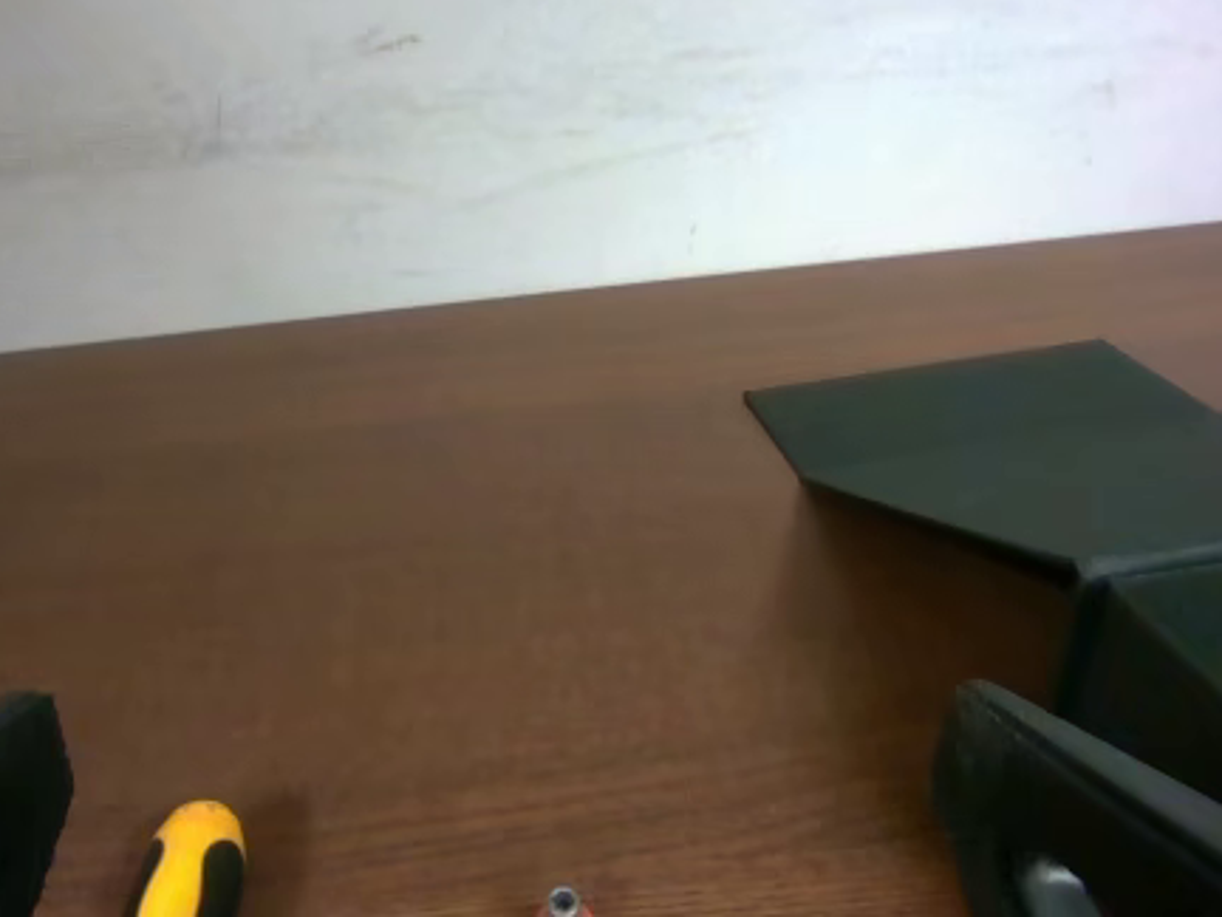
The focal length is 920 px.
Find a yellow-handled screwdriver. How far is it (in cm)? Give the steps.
Location: (193, 875)
Edge pixels: (148, 858), (244, 858)
Span in pixels = 244 - 148 = 96 px
Real span ≈ 2.5 cm
Distance = focal length · real span / span in pixels = 920 · 2.5 / 96 = 24.0 cm
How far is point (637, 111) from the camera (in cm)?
58.5
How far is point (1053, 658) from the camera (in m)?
0.268
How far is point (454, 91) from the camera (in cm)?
57.1
